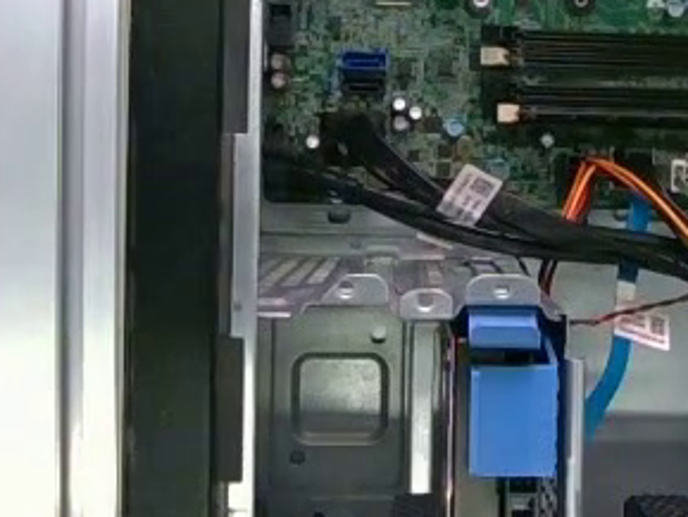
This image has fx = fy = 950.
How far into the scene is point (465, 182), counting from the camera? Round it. The depth is 0.29 m.
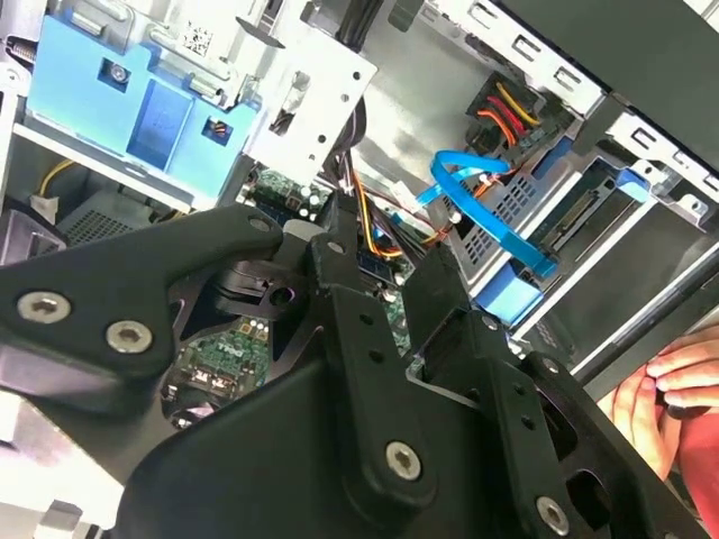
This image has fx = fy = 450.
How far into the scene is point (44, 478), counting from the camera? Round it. The depth is 0.07 m.
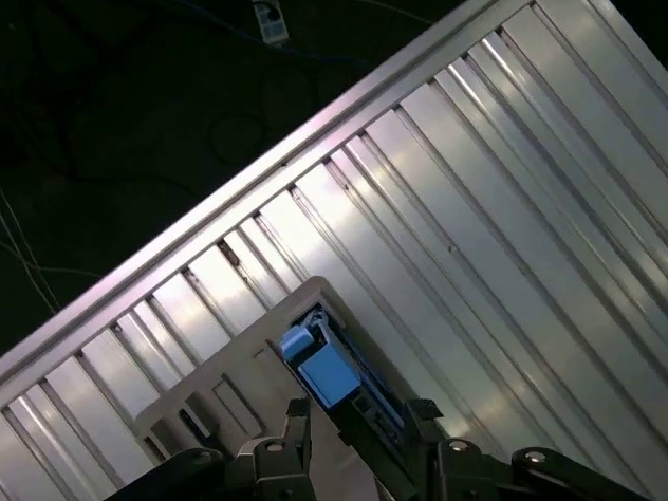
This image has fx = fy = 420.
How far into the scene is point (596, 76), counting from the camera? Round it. The depth is 0.38 m.
